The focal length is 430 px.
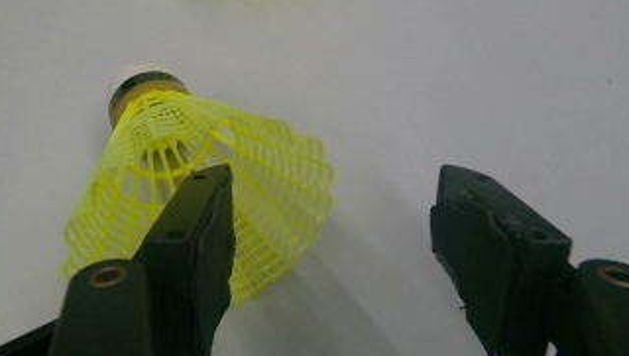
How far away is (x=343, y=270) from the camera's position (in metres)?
0.136

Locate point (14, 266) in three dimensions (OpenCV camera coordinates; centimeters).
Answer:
(-8.7, 2.6, 12.0)

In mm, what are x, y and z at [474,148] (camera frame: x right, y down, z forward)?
(63, -12, 171)

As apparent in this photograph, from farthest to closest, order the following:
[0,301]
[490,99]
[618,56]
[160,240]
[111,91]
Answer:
[618,56]
[490,99]
[111,91]
[0,301]
[160,240]

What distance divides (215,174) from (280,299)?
5.3 centimetres

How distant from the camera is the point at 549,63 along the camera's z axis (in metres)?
0.206

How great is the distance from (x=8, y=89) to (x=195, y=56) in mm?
70

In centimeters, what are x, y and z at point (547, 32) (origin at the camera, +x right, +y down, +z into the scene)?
(11.8, -7.4, 21.9)

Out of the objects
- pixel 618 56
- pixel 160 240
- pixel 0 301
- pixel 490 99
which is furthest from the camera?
pixel 618 56

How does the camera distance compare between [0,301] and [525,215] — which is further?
[0,301]

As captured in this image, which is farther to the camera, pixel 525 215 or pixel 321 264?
pixel 321 264

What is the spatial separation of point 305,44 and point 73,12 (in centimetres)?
10.0

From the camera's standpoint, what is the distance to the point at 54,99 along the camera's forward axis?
0.152m

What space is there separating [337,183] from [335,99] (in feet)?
0.131

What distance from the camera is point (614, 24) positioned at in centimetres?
23.2

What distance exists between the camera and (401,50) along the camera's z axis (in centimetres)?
19.5

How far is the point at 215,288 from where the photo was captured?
78 mm

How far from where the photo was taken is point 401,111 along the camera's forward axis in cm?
17.5

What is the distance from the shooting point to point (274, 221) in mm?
137

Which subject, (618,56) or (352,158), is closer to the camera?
(352,158)

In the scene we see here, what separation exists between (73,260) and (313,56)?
0.122 metres

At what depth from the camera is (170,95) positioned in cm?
10.5
